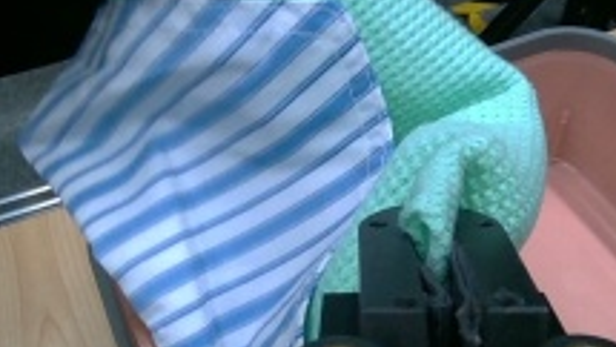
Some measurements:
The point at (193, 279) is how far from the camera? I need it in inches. 5.1 inches
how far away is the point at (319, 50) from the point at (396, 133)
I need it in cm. 2.4 centimeters
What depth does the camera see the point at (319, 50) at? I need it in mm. 120 millimeters
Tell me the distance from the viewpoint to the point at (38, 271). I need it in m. 0.346 meters
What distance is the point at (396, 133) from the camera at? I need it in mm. 130 millimeters
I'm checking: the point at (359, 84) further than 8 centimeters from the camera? yes
